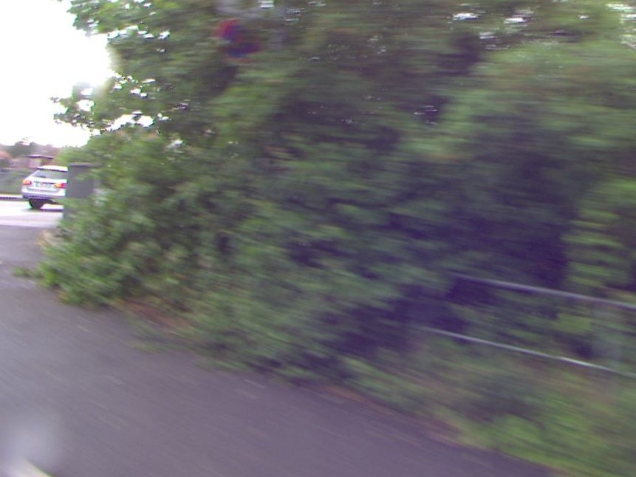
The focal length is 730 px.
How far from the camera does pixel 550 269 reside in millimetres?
6266

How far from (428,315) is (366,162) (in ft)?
4.24

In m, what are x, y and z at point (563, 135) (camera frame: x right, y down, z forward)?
(1.62, -0.65, 4.62)

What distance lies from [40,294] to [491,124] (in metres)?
4.81

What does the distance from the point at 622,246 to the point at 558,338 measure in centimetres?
88

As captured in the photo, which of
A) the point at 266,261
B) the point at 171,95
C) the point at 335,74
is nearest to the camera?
the point at 335,74

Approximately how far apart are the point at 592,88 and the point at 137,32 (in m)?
6.03

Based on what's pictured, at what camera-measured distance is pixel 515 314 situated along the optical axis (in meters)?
5.34

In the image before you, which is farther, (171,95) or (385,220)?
(171,95)

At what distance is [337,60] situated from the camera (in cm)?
611

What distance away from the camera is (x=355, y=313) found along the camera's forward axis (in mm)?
5608

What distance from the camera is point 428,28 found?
6.03m

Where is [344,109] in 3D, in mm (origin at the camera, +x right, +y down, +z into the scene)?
(221, -986, 5811)

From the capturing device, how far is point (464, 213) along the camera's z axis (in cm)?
583

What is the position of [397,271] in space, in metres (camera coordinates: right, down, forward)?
(0.62, 0.24, 5.58)

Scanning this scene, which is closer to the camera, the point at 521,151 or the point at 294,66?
the point at 521,151

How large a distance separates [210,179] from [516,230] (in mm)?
3539

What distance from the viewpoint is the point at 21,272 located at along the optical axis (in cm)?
819

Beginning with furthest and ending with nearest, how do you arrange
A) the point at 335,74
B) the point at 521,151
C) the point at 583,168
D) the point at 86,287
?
the point at 86,287
the point at 335,74
the point at 521,151
the point at 583,168

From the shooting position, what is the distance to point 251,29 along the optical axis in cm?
679

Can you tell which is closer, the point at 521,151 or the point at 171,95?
the point at 521,151

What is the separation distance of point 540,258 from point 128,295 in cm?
433

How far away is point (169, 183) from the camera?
8.30 m
